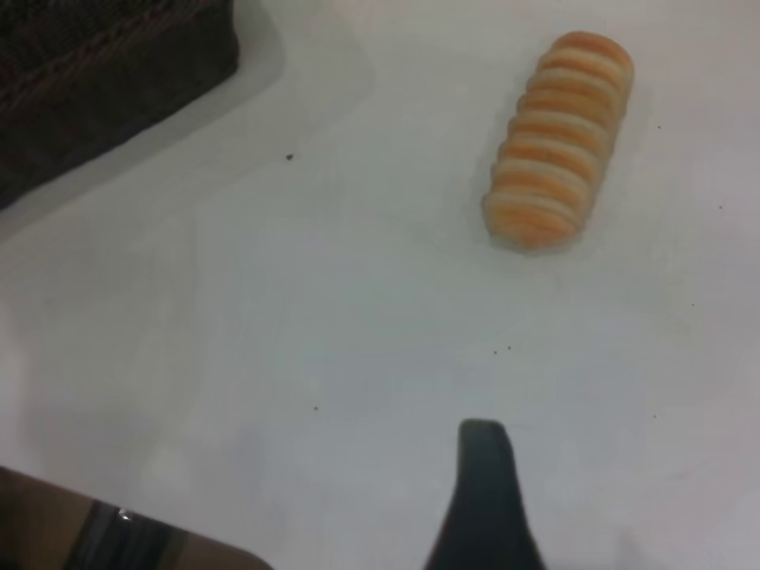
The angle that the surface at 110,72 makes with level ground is 87 degrees.
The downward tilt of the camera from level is 69 degrees.
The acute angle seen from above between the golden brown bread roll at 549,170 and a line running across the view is 67 degrees.
